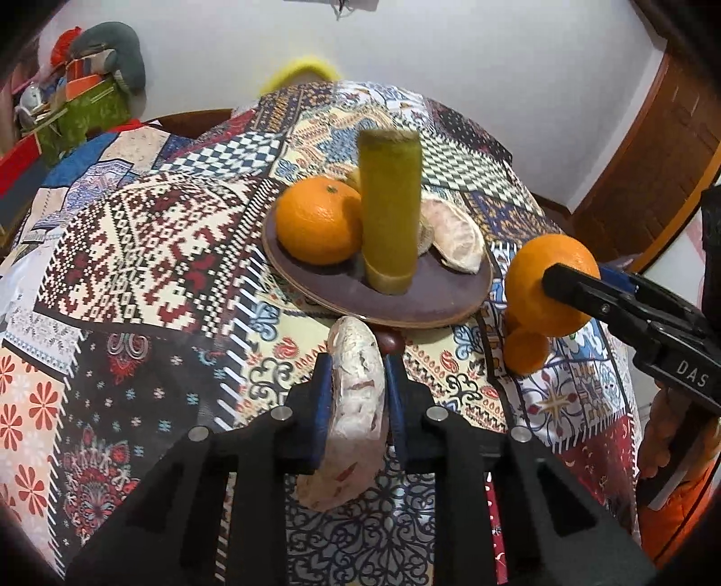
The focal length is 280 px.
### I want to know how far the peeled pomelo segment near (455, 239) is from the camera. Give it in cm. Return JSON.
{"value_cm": 23.1}

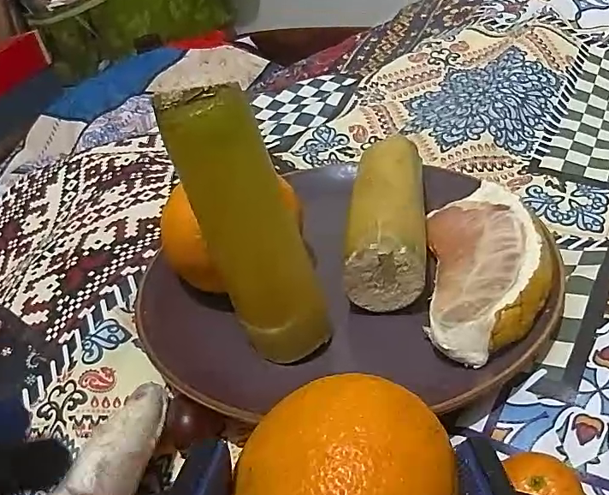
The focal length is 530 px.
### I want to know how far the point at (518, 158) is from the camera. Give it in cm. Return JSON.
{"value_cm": 31.4}

